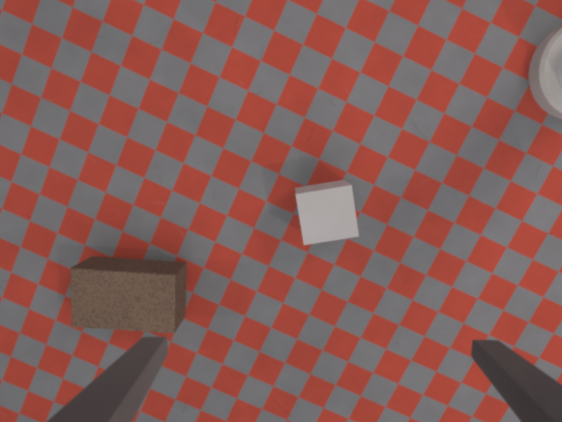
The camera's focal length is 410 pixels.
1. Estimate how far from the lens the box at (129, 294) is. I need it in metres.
0.394 m.
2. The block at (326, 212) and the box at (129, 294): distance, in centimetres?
20.2 cm.
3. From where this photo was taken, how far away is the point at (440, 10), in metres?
0.389 m.
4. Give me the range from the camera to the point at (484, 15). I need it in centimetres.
38.8 cm.
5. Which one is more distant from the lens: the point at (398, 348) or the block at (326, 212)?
The point at (398, 348).
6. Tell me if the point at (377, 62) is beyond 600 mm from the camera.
No.
